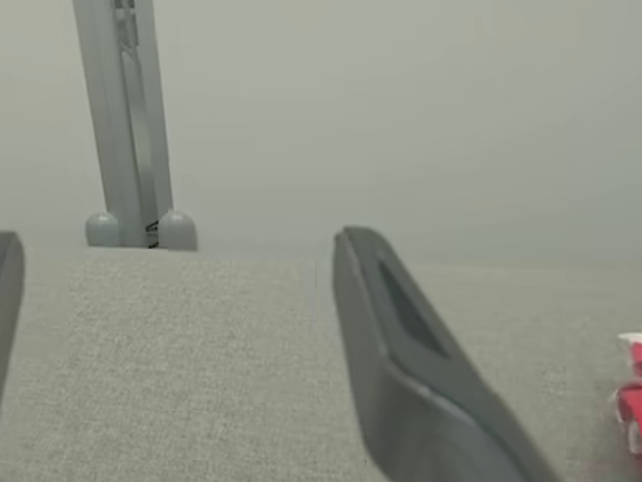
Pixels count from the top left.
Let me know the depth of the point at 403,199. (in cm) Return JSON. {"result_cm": 73.7}
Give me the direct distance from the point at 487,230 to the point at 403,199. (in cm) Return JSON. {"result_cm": 8.0}
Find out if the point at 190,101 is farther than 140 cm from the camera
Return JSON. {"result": false}
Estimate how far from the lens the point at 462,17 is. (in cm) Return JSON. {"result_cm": 65.2}
